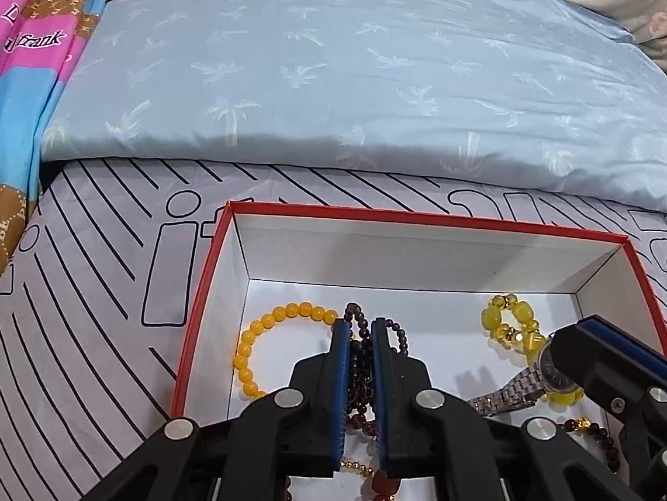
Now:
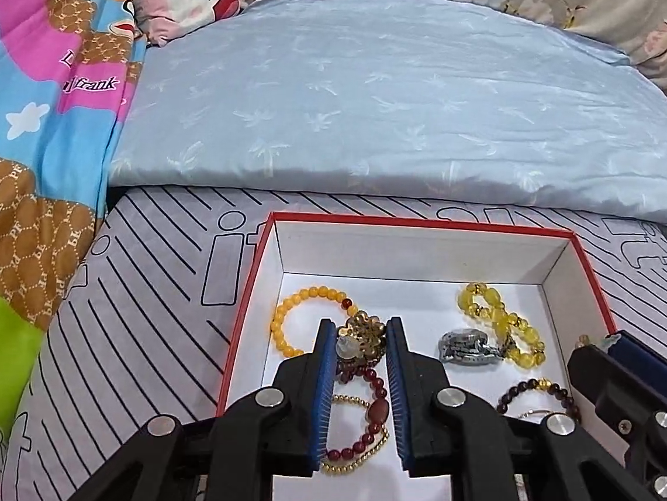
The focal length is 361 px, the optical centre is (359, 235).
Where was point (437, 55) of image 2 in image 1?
[436, 11]
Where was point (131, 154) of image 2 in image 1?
[67, 120]
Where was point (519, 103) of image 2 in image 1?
[533, 70]
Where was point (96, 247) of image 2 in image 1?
[25, 240]
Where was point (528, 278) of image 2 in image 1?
[562, 287]
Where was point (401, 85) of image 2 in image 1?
[399, 39]
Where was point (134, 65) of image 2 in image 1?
[89, 18]
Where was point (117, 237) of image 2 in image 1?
[47, 227]
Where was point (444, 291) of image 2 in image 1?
[464, 305]
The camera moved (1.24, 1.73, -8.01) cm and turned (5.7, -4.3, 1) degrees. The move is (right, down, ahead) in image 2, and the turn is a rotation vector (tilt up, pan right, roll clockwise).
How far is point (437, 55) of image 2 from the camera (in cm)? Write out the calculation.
Same point in image 1: (436, 11)
Lens distortion: too large to triangulate
Estimated depth: about 59.1 cm
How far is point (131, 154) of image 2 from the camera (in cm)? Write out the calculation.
Same point in image 1: (67, 120)
Lens distortion: too large to triangulate
Estimated depth: about 33.5 cm
